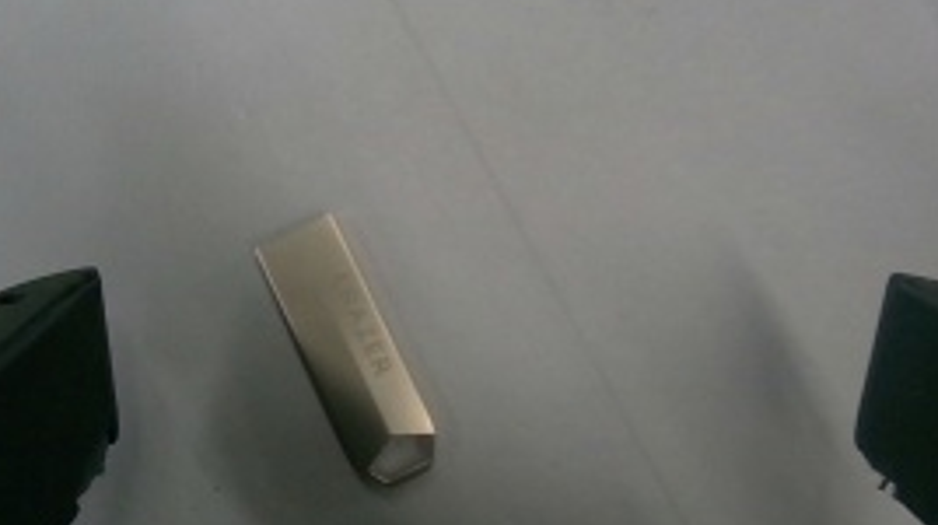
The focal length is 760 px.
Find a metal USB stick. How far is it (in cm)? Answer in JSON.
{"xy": [348, 355], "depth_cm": 11.0}
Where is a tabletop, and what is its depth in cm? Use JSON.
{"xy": [652, 50], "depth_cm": 11.6}
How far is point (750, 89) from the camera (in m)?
0.115
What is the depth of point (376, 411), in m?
0.108
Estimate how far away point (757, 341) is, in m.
0.110
